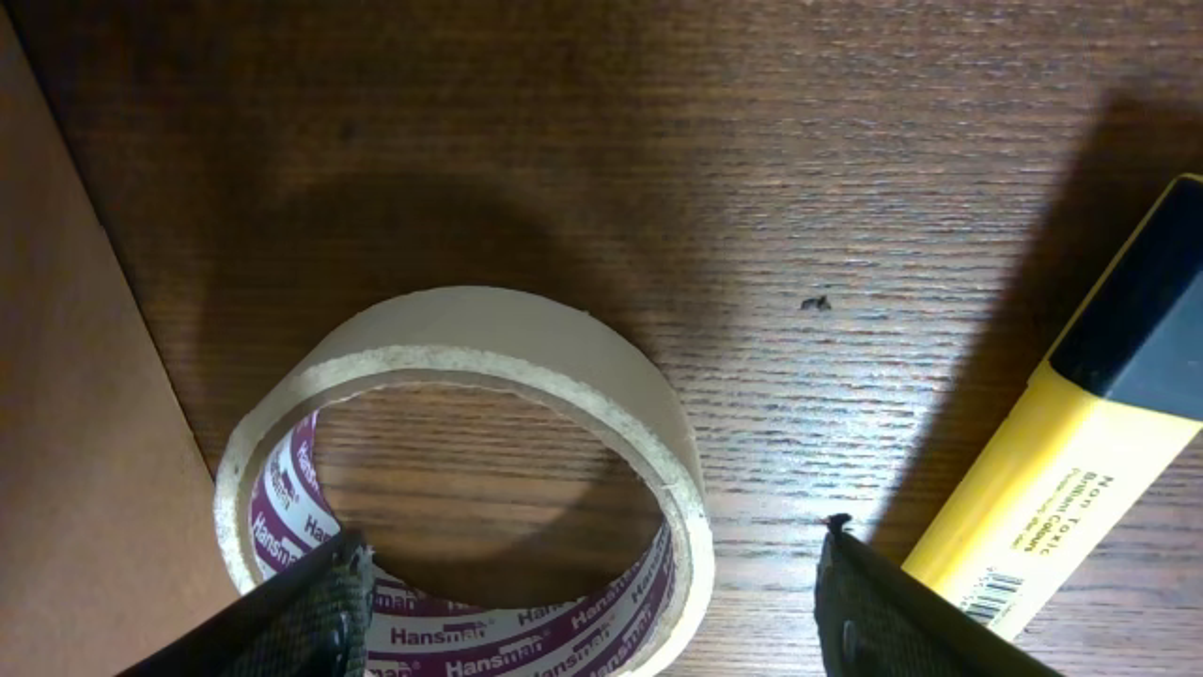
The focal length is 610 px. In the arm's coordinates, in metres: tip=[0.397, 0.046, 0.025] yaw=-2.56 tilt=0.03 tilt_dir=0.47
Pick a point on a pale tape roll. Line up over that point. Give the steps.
Pale tape roll: pixel (485, 337)
Where the gripper would land: (601, 437)
Error right in the picture ≈ -0.017 m
Error up in the picture ≈ 0.033 m
Picture right, in the arm's axes = (cos(yaw), sin(yaw)) = (cos(-2.56), sin(-2.56)) = (-0.836, -0.549)
Picture up, in the arm's axes = (-sin(yaw), cos(yaw)) = (0.549, -0.836)
Move = error right * picture right + error up * picture up = -0.017 * (-0.836, -0.549) + 0.033 * (0.549, -0.836) = (0.032, -0.018) m
New position = tip + move = (0.397, 0.046) + (0.032, -0.018) = (0.429, 0.028) m
Length of the move = sqrt(0.032^2 + (-0.018)^2) = 0.037 m
Lined up before the move (within 0.02 m)? 0.037 >= 0.02, so no
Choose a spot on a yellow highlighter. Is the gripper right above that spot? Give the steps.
Yellow highlighter: pixel (1104, 420)
Where the gripper would land: (601, 437)
Error right in the picture ≈ 0.083 m
Error up in the picture ≈ 0.019 m
Picture right, in the arm's axes = (cos(yaw), sin(yaw)) = (cos(-2.56), sin(-2.56)) = (-0.836, -0.549)
Picture up, in the arm's axes = (-sin(yaw), cos(yaw)) = (0.549, -0.836)
Move = error right * picture right + error up * picture up = 0.083 * (-0.836, -0.549) + 0.019 * (0.549, -0.836) = (-0.059, -0.061) m
New position = tip + move = (0.397, 0.046) + (-0.059, -0.061) = (0.338, -0.015) m
Length of the move = sqrt((-0.059)^2 + (-0.061)^2) = 0.085 m
Lined up (within 0.02 m)? 0.085 >= 0.02, so no
